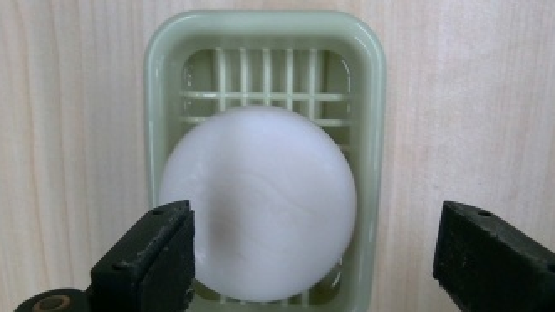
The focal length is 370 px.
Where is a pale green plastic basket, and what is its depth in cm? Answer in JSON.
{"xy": [297, 61], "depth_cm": 13.9}
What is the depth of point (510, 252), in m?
0.072
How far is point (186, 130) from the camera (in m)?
0.143
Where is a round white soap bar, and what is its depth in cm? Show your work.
Location: (257, 168)
Endpoints: (221, 114), (304, 288)
Apparent size = sqrt((304 - 221)^2 + (288 - 114)^2) = 193 px
Actual size ≈ 6.1 cm
Distance from the camera = focal length * actual size / apparent size = 370 * 6.1 / 193 = 11.7 cm
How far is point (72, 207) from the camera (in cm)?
17.3
